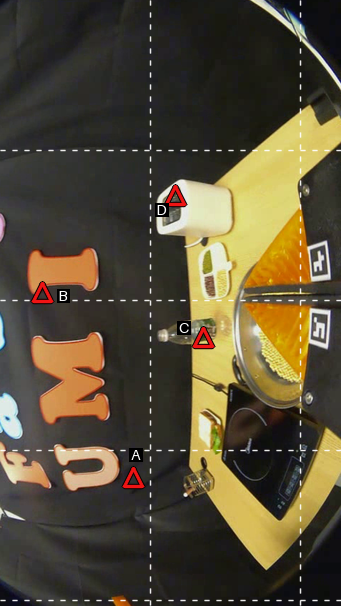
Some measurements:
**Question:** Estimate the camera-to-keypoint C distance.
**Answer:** Roughly 21.5 inches.

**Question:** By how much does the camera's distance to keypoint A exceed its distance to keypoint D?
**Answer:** Roughly 12.3 inches.

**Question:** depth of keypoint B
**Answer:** Roughly 27.6 inches.

